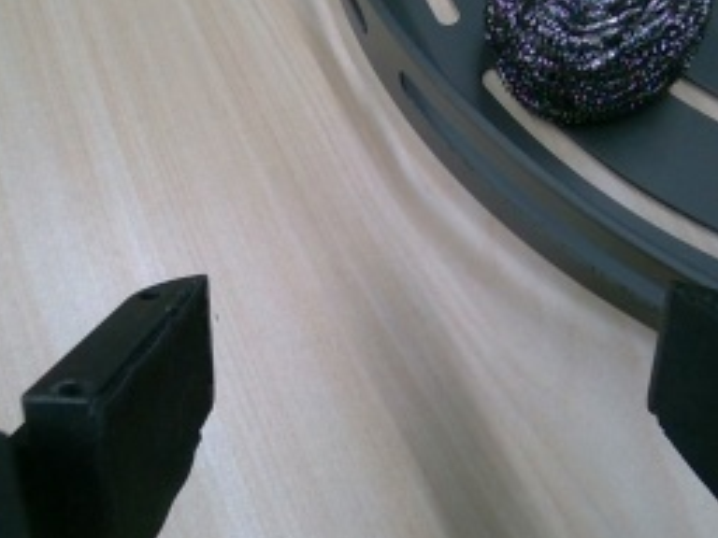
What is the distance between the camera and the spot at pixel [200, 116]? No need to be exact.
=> 8 inches
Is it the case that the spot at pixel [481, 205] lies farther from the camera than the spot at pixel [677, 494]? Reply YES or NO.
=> YES
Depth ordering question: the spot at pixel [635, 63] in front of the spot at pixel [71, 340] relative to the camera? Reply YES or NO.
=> YES
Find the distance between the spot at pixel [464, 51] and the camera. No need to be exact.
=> 8 inches
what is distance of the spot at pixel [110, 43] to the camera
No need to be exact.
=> 9 inches
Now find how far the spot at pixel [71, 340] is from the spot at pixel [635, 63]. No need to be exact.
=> 7 inches
